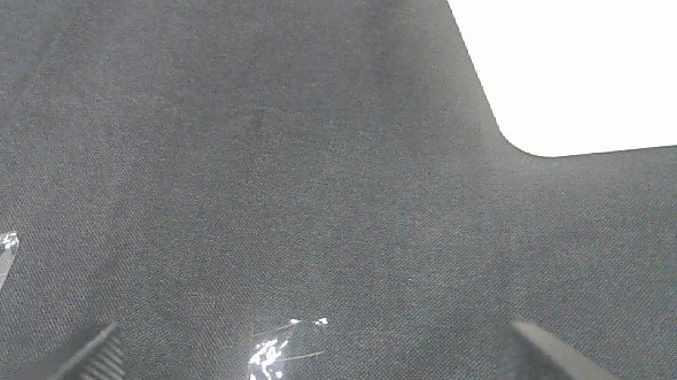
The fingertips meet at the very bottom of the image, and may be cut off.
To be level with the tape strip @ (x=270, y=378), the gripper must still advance eighteen centimetres.
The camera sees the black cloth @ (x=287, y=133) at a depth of forty-three centimetres.
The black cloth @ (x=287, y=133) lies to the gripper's left.
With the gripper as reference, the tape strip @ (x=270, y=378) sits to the left.
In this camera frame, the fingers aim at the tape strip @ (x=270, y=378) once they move down.
